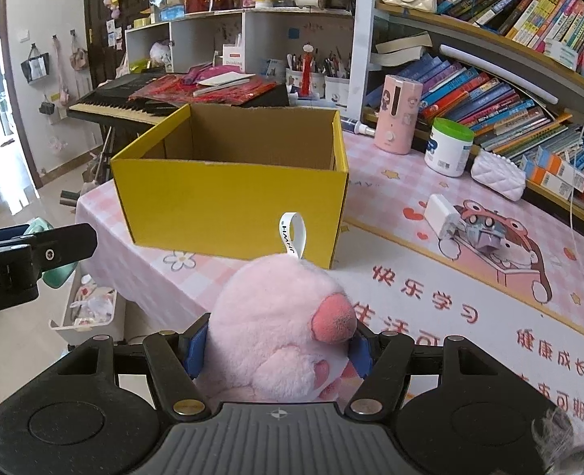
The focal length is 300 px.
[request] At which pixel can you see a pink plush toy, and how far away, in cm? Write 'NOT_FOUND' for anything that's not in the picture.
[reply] (280, 327), 10.3 cm
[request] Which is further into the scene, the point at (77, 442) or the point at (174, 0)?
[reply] point at (174, 0)
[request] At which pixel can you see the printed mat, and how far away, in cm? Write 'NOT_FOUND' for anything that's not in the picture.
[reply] (469, 310), 30.0 cm
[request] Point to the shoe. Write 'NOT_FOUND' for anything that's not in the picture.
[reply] NOT_FOUND
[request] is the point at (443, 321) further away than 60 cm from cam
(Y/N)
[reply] N.
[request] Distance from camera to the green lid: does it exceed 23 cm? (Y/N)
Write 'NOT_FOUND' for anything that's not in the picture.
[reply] Y.
